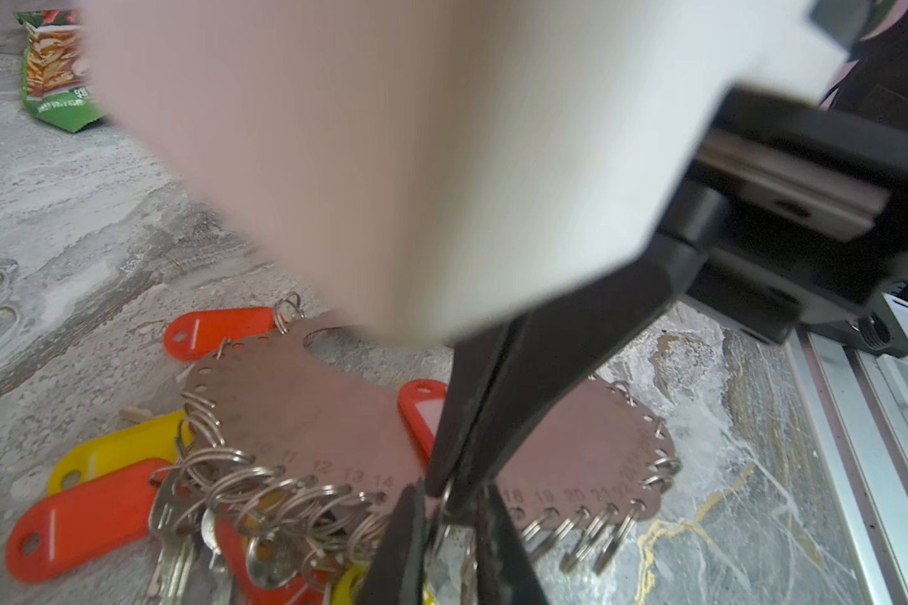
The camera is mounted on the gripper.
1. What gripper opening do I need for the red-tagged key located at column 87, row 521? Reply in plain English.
It's about 2.3 centimeters across.
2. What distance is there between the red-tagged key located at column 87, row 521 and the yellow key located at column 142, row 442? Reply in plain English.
Roughly 2.5 centimeters.
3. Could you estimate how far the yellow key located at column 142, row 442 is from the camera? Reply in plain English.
Approximately 15.4 centimeters.
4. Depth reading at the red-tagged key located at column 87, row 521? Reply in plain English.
Close to 13.5 centimeters.
